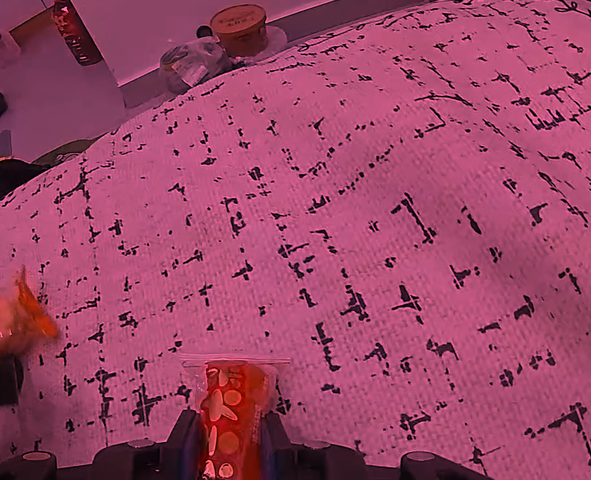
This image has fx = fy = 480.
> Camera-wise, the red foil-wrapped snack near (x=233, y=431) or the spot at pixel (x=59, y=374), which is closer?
the red foil-wrapped snack near (x=233, y=431)
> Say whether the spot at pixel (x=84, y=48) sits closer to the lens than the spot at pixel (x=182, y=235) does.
no
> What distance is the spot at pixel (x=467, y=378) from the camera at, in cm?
15.8 centimeters
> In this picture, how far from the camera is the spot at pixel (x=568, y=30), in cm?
24.4 centimeters
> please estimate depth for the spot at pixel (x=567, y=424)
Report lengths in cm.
13.7 centimeters
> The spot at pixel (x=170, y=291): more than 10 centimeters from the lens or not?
yes
